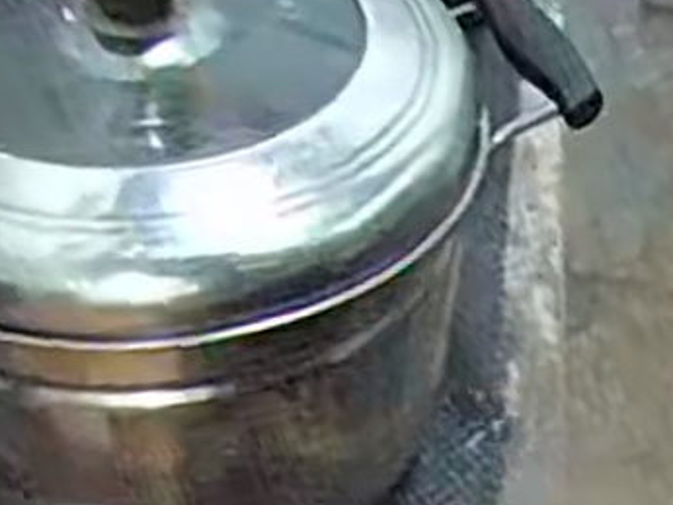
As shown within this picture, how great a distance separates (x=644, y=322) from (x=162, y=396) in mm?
1431

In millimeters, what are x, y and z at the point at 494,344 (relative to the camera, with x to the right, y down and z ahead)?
(67, 39, 643)

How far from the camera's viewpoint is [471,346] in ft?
2.083

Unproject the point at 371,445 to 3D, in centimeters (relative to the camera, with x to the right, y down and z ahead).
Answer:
(1.4, 7.5, 59.0)

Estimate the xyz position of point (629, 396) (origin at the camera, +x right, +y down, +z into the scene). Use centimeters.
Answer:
(33.5, 16.5, 174.1)

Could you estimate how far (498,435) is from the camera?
615 mm

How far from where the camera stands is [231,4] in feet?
1.790

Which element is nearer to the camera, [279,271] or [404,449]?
[279,271]

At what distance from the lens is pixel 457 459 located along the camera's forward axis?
0.601 meters

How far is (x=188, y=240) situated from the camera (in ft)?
1.441

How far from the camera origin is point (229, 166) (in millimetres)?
451

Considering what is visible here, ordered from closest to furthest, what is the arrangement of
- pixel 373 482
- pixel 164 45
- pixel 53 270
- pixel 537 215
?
pixel 53 270 < pixel 164 45 < pixel 373 482 < pixel 537 215

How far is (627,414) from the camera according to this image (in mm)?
1717

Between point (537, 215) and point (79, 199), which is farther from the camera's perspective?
point (537, 215)

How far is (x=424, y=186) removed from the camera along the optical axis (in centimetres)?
48.4

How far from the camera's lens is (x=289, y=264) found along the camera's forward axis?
1.463 feet

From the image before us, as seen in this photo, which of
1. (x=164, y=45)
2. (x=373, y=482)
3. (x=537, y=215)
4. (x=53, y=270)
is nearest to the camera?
(x=53, y=270)

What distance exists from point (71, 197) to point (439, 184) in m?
0.122

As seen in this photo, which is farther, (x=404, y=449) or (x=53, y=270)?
(x=404, y=449)

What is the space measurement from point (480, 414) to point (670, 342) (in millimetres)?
1239

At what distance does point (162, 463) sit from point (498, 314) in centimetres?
18.4

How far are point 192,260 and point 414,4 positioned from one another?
6.38 inches
